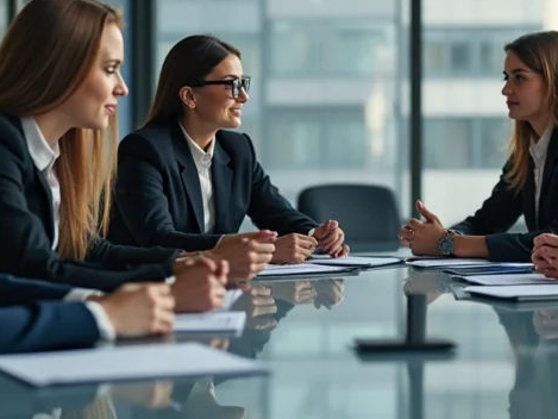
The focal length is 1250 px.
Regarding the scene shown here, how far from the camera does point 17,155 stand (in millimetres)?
2688

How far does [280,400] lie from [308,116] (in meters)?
5.99

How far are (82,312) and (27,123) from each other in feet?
3.42

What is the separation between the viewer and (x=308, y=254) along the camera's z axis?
137 inches

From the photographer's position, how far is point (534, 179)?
13.7 feet

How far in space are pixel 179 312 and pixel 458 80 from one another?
208 inches

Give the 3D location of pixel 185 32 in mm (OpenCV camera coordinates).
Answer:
(-561, -1057, 7500)

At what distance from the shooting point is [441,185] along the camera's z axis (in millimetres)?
7268

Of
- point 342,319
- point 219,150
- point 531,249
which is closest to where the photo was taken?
point 342,319

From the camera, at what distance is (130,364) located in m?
1.65

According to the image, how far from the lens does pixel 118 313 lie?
189 cm

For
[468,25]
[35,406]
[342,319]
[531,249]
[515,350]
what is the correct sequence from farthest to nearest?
1. [468,25]
2. [531,249]
3. [342,319]
4. [515,350]
5. [35,406]

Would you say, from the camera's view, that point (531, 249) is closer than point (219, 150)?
Yes

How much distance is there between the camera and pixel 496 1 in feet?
23.6

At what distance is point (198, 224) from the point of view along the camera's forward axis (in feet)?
13.0

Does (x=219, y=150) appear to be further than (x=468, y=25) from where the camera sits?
No

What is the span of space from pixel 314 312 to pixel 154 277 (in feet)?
1.27

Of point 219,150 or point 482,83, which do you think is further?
point 482,83

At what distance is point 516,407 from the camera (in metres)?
1.44

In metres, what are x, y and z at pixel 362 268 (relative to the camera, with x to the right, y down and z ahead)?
(0.23, 0.16, 3.39)

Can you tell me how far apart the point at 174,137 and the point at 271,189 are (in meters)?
0.50

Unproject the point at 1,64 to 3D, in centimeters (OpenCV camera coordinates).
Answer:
(-61, -32, 281)

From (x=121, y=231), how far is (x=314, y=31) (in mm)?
3658
